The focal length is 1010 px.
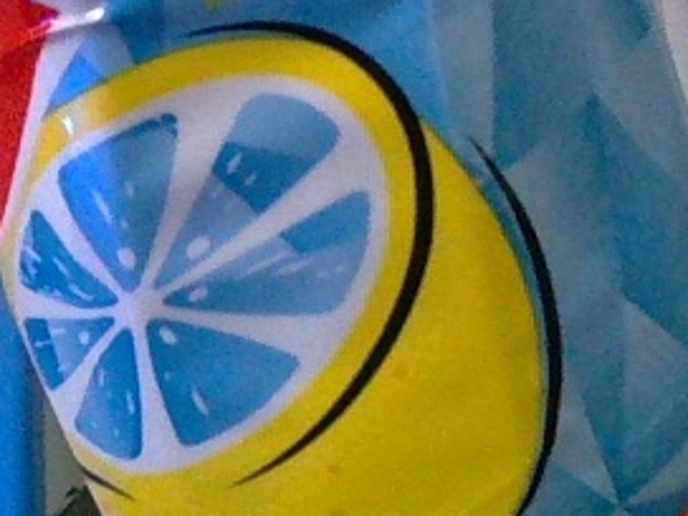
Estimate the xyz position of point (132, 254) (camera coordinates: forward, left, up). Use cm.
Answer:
(6.3, 1.3, 0.0)

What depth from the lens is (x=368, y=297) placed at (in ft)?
0.198

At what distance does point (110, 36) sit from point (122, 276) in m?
0.015

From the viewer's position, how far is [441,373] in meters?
0.061

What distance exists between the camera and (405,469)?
6.3 cm

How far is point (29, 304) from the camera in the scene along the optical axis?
0.221 feet

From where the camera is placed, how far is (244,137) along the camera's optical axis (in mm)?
60

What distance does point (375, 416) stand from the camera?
62 mm

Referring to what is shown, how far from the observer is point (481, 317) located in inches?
2.39

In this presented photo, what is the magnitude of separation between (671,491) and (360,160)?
0.033 metres

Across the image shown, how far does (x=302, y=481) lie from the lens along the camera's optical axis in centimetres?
6.4

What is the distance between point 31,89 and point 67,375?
1.9 cm

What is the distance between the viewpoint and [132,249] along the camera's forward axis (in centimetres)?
6.2

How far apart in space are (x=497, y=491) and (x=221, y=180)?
26mm

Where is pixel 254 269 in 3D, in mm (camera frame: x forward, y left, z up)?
(61, 5, -1)

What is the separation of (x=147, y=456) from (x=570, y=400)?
0.027 m

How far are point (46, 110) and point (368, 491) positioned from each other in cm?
3.1

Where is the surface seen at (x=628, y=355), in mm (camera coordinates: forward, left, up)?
(66, -18, -6)
